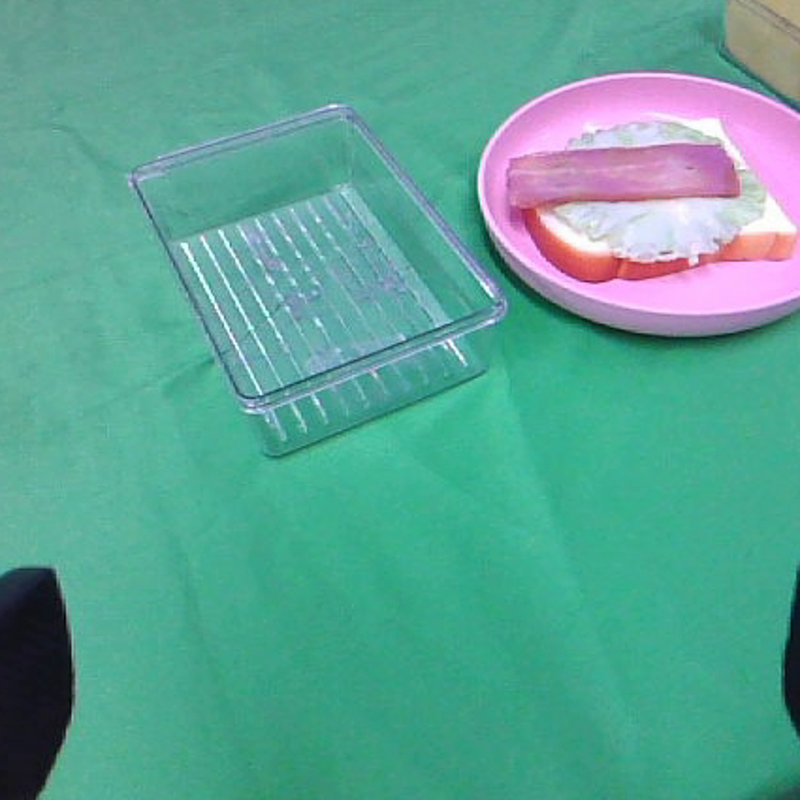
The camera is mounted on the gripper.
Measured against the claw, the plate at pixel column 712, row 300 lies right.
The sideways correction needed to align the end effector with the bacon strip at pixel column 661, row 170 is fourteen centimetres to the right.
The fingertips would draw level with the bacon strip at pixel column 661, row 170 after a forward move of forty-two centimetres.
